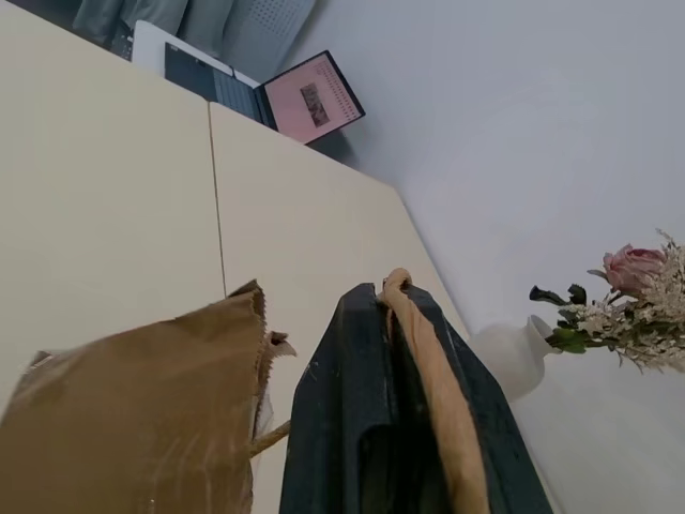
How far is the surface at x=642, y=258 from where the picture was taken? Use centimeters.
33.3 cm from the camera.
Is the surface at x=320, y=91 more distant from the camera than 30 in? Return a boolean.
true
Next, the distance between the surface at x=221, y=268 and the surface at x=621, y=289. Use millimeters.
Best guess: 346 mm.
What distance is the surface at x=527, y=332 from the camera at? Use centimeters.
43.7 cm, roughly.
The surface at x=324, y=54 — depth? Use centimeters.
118.8 cm or so.
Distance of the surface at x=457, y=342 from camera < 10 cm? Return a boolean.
true
